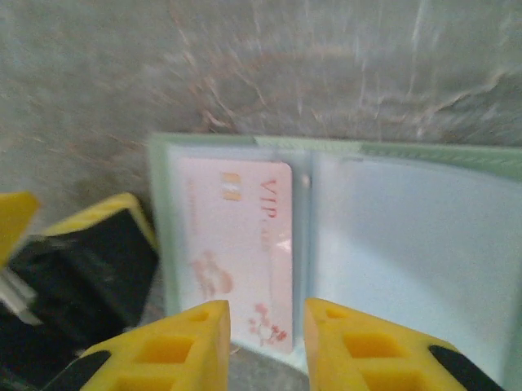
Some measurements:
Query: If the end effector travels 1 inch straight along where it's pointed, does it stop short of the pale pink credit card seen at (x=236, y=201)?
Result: Yes.
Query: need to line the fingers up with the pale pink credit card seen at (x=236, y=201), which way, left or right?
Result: left
